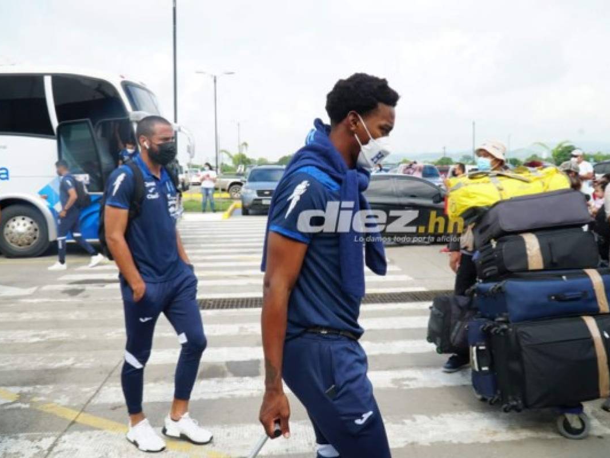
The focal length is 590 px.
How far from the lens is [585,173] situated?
10.7m

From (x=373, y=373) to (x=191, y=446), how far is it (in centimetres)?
183

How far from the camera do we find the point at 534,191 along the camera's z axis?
4.12 meters

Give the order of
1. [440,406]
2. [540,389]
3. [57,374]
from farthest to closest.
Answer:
[57,374] → [440,406] → [540,389]

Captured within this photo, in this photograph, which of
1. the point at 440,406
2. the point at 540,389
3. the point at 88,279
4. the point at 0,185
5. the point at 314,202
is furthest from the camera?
the point at 0,185

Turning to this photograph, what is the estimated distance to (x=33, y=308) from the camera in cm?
751

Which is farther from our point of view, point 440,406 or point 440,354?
point 440,354

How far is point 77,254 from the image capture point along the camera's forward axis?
39.9 feet

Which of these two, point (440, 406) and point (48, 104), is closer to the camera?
point (440, 406)

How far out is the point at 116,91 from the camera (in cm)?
1127

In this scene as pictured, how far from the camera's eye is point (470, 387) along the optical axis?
4.69 metres

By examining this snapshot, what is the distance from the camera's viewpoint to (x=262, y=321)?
2129 millimetres

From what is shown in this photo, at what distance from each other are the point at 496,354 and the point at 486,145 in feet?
6.41

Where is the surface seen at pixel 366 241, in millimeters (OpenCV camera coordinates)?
(251, 51, 2392)

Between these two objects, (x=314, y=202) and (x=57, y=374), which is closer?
(x=314, y=202)

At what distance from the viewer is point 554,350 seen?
3.56 m

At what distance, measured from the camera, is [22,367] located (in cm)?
533

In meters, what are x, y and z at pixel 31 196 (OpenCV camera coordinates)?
(-5.23, -0.61, 11.34)

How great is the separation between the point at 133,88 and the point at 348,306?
10.8 m

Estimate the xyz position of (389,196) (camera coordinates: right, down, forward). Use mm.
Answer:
(1861, -719, 12924)

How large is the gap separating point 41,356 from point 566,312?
15.2 feet

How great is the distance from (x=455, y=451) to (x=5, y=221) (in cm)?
1036

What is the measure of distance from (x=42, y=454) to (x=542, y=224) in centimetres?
346
